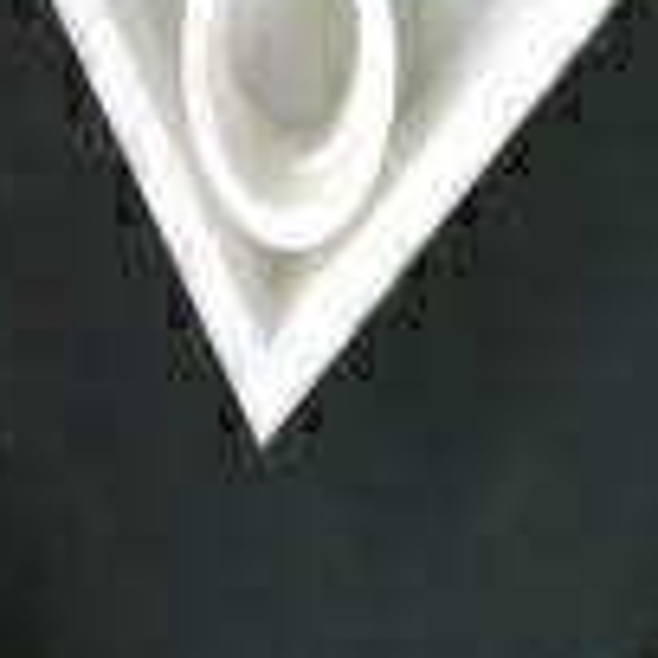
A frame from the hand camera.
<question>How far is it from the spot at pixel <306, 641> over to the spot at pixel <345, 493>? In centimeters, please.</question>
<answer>1.9 centimeters</answer>
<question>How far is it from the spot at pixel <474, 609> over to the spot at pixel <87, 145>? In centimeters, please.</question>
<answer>8.4 centimeters</answer>
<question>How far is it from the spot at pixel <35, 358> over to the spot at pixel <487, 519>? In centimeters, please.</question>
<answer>8.3 centimeters</answer>
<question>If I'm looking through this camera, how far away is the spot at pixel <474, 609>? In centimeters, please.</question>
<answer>19.0 centimeters</answer>
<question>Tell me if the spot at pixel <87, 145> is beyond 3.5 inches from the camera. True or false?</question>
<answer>True</answer>
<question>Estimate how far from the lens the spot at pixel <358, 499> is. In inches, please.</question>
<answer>7.4 inches</answer>
